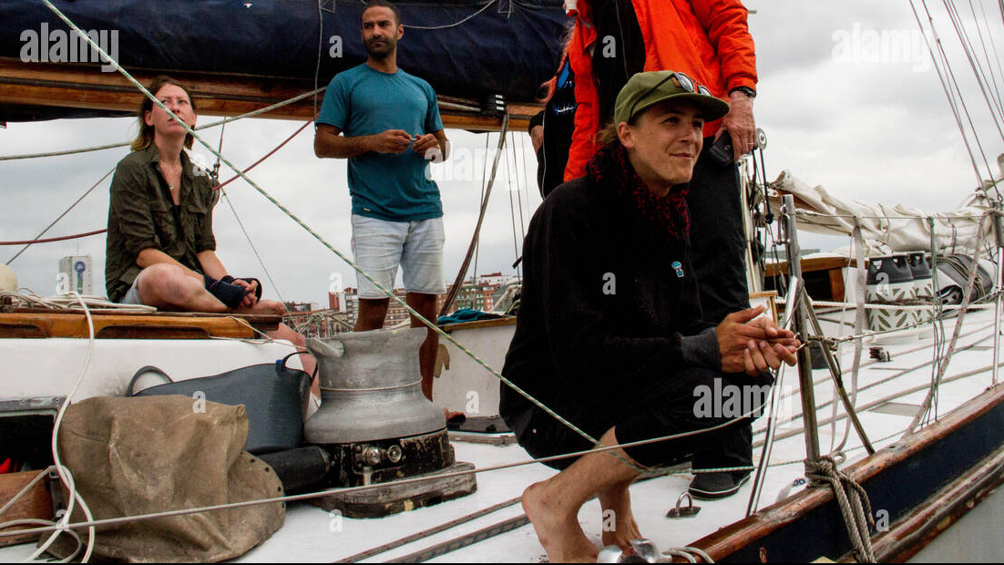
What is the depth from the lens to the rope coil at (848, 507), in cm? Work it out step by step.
Edge pixels: (809, 460), (874, 563)
Real size across the view ≈ 25.5 cm
Size in pixels = √((874 − 809)² + (563 − 460)²) = 122 px
Focal length ≈ 770 px
Depth = focal length × real size / size in pixels = 770 × 25.5 / 122 = 160.9 cm
